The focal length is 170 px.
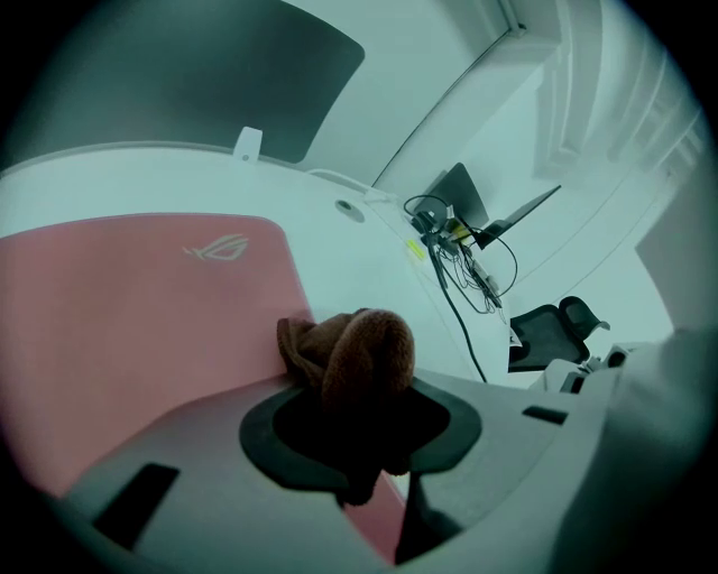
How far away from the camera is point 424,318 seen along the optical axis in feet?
0.803

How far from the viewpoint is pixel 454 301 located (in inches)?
14.58

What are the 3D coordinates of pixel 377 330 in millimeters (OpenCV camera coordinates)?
(8, 19, 74)

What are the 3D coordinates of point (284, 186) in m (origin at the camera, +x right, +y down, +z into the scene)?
(-0.120, -0.160, 0.235)

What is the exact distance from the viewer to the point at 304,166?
489 mm

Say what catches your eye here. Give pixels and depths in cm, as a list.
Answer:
- cloth [357,353]: 7.1 cm

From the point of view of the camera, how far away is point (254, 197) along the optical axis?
0.183 metres

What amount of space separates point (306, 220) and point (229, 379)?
20.2 centimetres

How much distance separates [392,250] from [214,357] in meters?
0.299

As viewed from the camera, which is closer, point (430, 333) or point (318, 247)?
point (318, 247)

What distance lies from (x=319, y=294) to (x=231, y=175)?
0.712 feet

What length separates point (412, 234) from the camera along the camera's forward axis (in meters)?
0.368

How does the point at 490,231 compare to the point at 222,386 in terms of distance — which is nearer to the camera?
the point at 222,386

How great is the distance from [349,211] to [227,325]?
28.1 centimetres

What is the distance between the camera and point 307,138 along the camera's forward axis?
23.6cm

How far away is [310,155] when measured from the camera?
462 mm

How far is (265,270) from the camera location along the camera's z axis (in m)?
0.138

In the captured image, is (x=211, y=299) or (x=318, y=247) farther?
(x=318, y=247)
